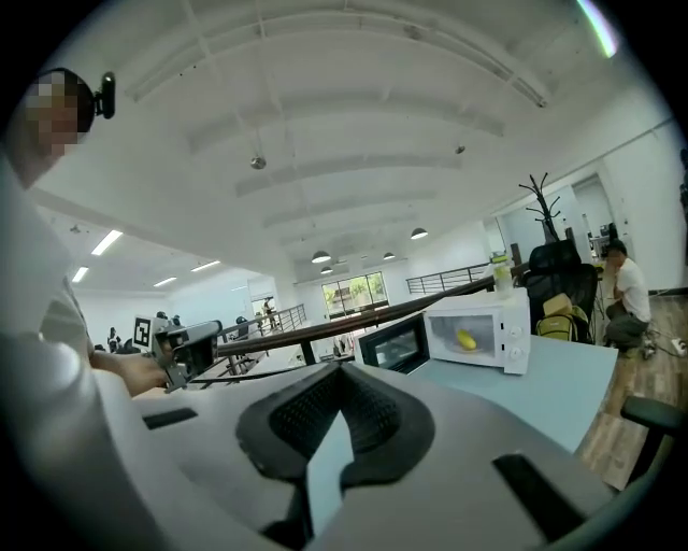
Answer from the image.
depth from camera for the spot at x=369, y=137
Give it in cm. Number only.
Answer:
230
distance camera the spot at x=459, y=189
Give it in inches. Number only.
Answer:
147
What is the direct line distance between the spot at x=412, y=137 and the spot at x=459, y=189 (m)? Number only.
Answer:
2.47
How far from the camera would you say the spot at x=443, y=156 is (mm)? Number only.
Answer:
2889
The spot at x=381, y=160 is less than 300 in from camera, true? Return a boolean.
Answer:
True
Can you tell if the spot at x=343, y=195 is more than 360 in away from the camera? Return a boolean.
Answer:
False
